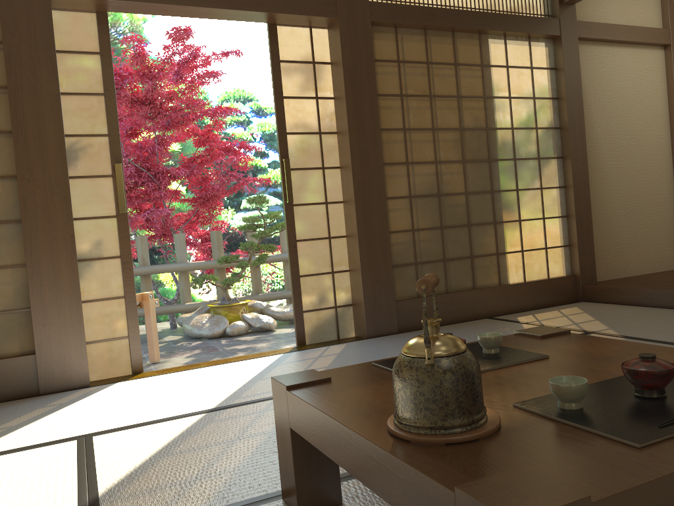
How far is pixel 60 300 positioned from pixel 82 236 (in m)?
0.44

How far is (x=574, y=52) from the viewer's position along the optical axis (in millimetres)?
4907

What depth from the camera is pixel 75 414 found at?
9.07 ft

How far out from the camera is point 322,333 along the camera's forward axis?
13.6 ft

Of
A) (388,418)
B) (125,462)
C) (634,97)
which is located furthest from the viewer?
(634,97)

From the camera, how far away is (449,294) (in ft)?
14.5

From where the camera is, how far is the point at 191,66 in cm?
775

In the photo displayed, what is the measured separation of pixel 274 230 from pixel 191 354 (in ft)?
5.55

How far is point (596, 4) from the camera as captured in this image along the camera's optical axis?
512 cm

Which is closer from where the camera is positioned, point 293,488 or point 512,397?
point 512,397

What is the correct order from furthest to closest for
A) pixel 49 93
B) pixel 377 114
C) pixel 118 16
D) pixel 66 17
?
pixel 118 16 > pixel 377 114 > pixel 66 17 > pixel 49 93

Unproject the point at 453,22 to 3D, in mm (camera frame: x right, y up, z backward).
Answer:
(878, 1738, -4409)

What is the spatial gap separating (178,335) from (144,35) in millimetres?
6083

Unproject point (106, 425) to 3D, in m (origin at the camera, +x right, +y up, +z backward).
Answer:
(-0.99, -0.75, -2.52)

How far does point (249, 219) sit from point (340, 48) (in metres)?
2.17

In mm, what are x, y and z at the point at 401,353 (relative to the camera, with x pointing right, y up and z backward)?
(127, -196, -1141)

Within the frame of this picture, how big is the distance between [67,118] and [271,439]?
7.98ft

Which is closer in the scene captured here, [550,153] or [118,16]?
[550,153]

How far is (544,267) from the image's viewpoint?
487 centimetres

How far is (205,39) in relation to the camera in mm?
10039

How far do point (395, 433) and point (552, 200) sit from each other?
4.26 metres

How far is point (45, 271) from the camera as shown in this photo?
10.7ft
